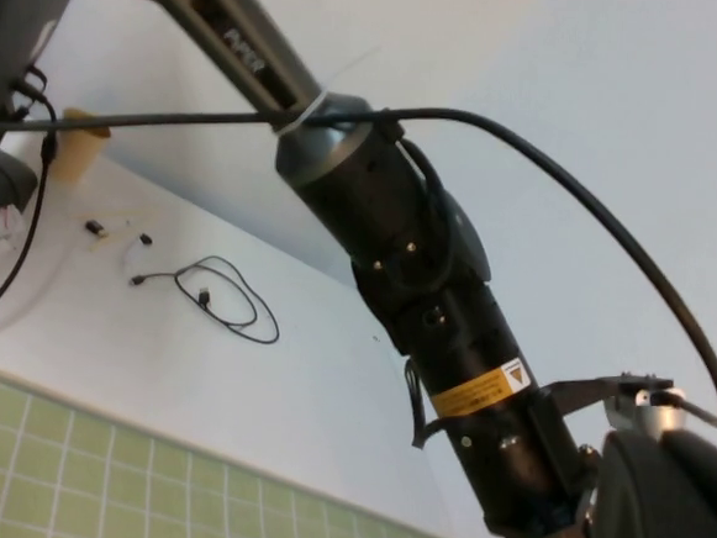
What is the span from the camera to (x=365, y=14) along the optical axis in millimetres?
1117

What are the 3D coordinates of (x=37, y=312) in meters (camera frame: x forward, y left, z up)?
(0.809, 0.344, -0.047)

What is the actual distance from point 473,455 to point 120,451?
1.434 feet

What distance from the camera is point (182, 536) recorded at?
66.7 centimetres

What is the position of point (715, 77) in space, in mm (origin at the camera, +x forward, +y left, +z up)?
(976, -458, 247)

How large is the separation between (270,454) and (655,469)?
776mm

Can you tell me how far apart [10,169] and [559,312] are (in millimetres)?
757

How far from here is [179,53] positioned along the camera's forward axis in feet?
3.673

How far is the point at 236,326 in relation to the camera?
1.031 metres

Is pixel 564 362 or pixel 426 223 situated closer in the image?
pixel 426 223

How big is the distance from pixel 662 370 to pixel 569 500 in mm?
614

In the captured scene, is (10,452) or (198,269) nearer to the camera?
(10,452)

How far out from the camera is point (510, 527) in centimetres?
38.0

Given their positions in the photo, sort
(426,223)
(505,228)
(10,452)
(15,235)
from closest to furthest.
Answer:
(426,223), (10,452), (15,235), (505,228)

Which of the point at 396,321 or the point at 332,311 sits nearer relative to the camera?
the point at 396,321

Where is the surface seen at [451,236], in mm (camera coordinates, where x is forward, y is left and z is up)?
(384, -48, 17)

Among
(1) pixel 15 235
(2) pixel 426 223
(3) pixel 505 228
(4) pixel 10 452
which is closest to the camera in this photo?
(2) pixel 426 223

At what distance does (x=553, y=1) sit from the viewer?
116.4cm

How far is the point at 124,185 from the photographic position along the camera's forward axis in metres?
1.186

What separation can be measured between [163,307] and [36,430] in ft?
1.013

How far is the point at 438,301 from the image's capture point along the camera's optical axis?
387 mm

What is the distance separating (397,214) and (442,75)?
87.3 centimetres

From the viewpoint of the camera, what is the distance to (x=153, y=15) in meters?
1.086
